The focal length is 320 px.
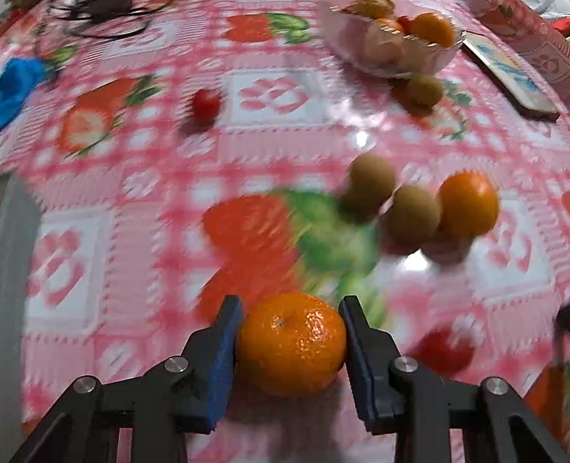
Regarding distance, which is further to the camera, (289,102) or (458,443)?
(289,102)

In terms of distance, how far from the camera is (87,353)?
112mm

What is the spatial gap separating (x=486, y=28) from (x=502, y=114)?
27.5cm

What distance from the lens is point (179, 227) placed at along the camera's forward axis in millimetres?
145

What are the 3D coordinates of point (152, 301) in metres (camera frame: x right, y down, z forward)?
(-0.058, 0.031, 0.127)

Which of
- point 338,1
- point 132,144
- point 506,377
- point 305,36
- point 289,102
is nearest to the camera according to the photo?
point 506,377

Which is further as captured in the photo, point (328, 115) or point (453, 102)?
point (453, 102)

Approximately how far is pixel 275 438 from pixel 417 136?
188 millimetres

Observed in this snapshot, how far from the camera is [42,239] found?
13.8 centimetres

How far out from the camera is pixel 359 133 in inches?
7.23

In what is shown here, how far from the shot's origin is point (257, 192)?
0.16m

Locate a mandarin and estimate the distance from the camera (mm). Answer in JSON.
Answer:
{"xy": [293, 344], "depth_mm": 90}

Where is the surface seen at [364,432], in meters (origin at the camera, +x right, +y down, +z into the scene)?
(0.031, 0.080, 0.103)

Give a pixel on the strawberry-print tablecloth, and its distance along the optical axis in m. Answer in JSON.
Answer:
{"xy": [134, 164], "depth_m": 0.164}

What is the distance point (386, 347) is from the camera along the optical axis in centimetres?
8.7

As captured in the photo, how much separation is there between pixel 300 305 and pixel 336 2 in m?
0.26

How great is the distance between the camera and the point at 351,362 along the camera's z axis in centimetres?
9.2

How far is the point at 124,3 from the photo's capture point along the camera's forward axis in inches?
11.16

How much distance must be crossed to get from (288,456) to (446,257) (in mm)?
117
